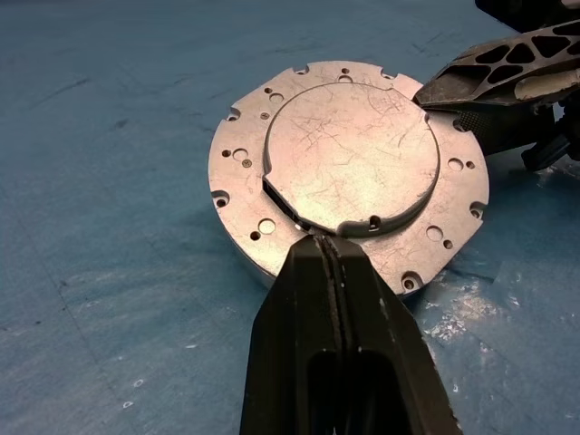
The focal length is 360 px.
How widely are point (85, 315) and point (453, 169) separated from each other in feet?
0.452

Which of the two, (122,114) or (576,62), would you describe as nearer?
(576,62)

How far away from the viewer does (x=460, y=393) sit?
4.40 inches

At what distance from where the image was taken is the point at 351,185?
111 mm

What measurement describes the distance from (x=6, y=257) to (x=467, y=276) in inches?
7.21

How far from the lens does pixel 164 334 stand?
120 mm

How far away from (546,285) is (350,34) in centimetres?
25.8

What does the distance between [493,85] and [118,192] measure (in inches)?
6.40

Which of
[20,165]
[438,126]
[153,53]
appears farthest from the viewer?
[153,53]

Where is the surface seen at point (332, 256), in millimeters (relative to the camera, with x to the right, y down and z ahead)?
(10, 8, 82)

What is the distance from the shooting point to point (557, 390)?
115 millimetres

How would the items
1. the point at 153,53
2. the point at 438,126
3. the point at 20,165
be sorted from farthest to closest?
1. the point at 153,53
2. the point at 20,165
3. the point at 438,126

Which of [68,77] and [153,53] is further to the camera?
[153,53]

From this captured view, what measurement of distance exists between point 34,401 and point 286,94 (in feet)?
0.423

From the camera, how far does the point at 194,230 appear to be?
0.151 m

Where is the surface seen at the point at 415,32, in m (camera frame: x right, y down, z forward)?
(0.115, -0.173, 0.323)

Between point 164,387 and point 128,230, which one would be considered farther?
point 128,230

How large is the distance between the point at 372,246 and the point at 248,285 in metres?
0.052

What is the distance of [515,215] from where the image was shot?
0.166 meters

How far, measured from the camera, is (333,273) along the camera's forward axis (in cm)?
7.6

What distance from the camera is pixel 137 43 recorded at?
0.278 meters

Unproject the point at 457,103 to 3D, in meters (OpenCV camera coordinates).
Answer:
(0.061, -0.043, 0.130)

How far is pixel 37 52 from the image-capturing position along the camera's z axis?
10.25 inches
